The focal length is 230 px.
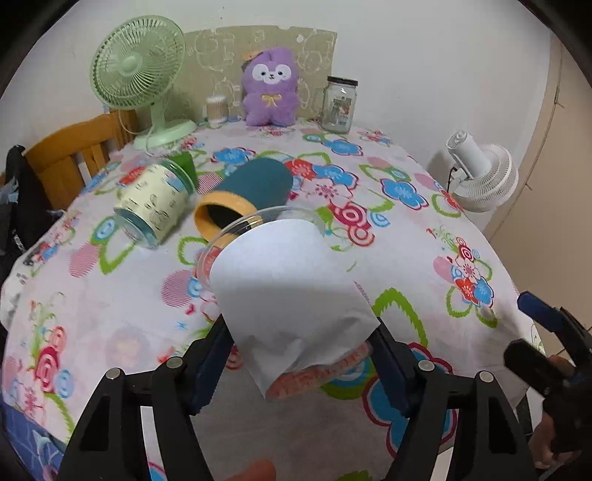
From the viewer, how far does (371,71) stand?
0.466 m

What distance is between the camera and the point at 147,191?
6.83 inches

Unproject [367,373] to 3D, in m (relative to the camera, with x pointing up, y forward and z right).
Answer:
(-0.083, 0.145, 0.050)

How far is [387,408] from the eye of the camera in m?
0.126

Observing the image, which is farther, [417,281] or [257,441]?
[417,281]

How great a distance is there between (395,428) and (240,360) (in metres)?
0.122

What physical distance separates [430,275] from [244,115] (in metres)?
0.604

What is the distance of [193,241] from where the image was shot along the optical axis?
0.708 feet

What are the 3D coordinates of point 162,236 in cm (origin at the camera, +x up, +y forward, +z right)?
(2.1, 19.8, -13.6)

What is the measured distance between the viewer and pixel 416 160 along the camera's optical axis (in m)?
0.708

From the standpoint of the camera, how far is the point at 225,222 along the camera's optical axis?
214 mm

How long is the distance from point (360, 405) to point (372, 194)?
0.264 meters

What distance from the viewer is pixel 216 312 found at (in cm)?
16.8

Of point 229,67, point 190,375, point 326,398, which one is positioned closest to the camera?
point 190,375

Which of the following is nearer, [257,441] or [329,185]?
[257,441]

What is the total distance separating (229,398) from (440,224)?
322 millimetres

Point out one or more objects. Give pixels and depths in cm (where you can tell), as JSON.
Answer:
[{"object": "green fan", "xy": [144, 78]}, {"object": "floral tablecloth", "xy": [111, 296], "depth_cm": 16.1}, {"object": "white paper sleeve", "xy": [285, 292], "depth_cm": 8.9}, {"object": "white fan", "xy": [481, 174], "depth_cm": 52.6}, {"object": "cream printed glass jar", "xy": [155, 204]}]

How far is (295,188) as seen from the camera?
0.291 metres
